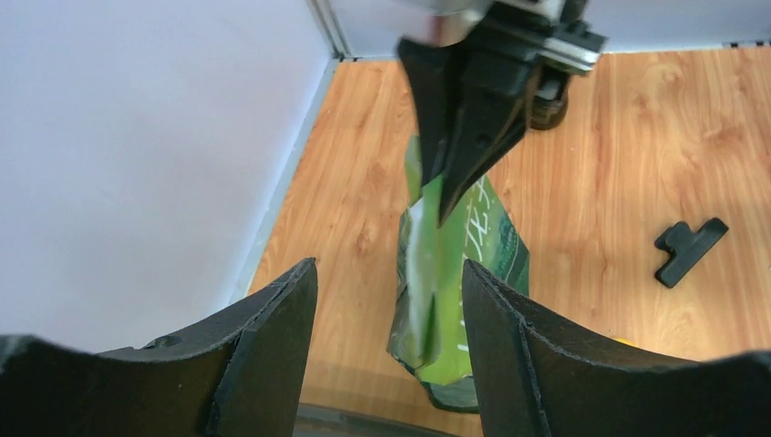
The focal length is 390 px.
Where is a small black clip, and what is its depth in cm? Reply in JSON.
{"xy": [686, 245], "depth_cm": 43.1}
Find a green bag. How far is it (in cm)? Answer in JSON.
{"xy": [477, 236], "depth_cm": 32.0}
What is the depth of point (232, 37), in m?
0.534
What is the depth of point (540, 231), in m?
0.493
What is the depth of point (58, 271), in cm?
35.9
